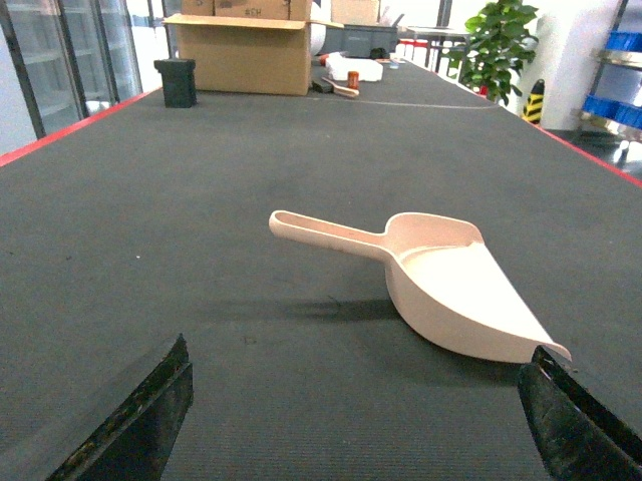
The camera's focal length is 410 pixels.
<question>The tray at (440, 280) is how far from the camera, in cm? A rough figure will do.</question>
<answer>The depth is 48 cm.</answer>
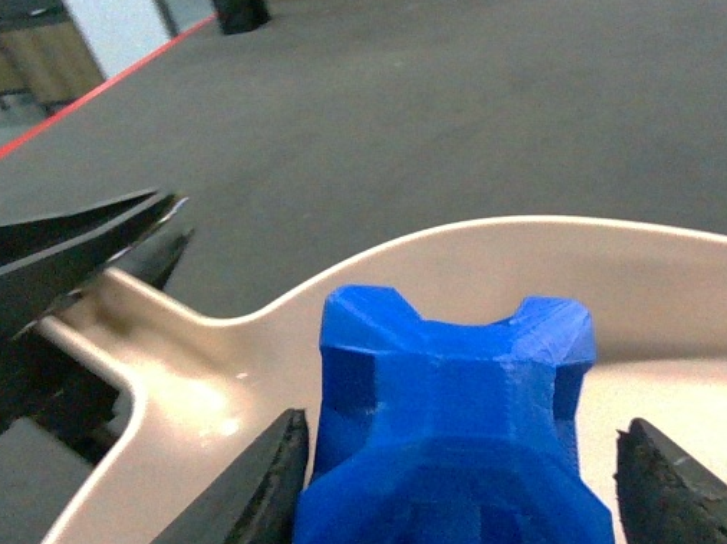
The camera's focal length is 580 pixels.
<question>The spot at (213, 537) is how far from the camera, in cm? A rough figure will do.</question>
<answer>The depth is 7 cm.</answer>
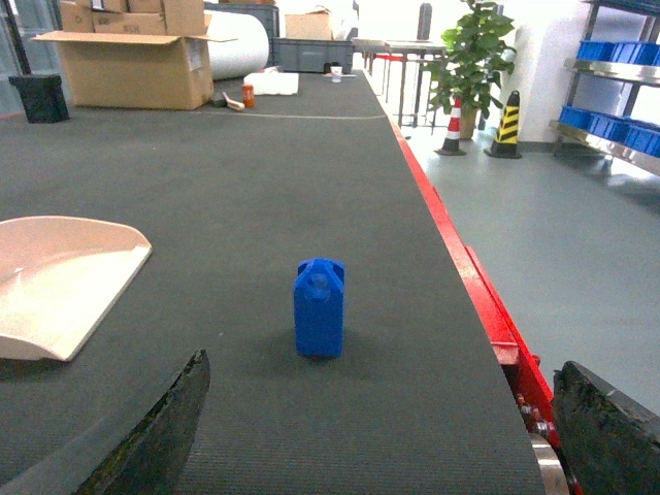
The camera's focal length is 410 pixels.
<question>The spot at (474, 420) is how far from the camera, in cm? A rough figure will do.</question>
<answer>The depth is 35 cm.</answer>
